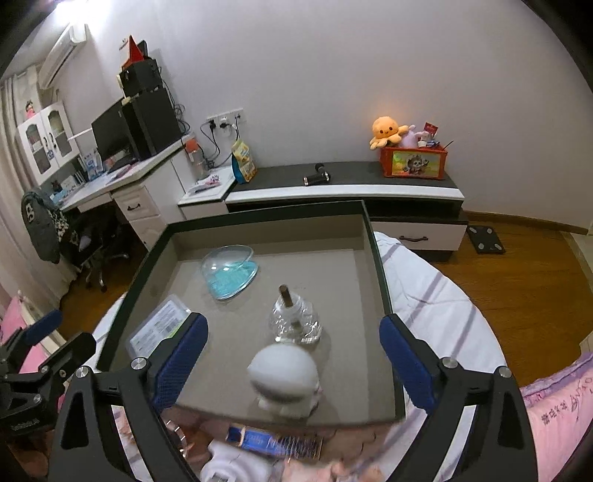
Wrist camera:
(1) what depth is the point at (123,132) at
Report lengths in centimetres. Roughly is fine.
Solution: 104 centimetres.
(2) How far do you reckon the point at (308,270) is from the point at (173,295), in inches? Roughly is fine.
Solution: 7 inches.
